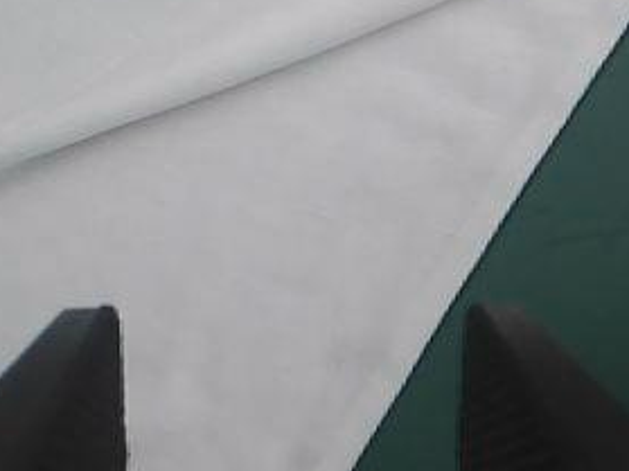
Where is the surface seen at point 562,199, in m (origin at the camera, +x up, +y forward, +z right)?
(0.010, 0.311, 0.068)

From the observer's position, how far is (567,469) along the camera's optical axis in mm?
89

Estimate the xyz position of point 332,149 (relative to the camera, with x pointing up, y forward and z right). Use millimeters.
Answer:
(25, 326, 5)

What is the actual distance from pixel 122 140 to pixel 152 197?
0.022 meters

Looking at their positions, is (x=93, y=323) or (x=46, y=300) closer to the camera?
(x=93, y=323)

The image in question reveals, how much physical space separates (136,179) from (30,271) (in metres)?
0.046

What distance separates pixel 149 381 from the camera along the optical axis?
338 mm

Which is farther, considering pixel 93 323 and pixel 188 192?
pixel 188 192

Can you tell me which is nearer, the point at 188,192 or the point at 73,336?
the point at 73,336

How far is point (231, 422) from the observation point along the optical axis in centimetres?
33.0

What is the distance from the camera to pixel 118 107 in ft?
1.152

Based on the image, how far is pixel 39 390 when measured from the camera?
0.327 feet

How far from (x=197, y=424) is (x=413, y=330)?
7.0 cm

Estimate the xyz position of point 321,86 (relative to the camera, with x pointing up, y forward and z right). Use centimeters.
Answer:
(4.4, 33.1, 0.2)

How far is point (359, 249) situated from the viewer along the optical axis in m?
0.322

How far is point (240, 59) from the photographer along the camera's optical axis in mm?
339

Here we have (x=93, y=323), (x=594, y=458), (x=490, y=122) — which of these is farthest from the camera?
(x=490, y=122)

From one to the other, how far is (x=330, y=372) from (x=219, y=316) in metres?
0.037

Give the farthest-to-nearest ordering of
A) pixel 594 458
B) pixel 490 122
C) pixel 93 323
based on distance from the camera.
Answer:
pixel 490 122 → pixel 93 323 → pixel 594 458

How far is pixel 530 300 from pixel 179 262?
104 millimetres

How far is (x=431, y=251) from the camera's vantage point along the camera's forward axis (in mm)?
315

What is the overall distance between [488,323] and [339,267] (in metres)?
0.208

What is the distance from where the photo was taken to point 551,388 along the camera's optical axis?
0.101 metres
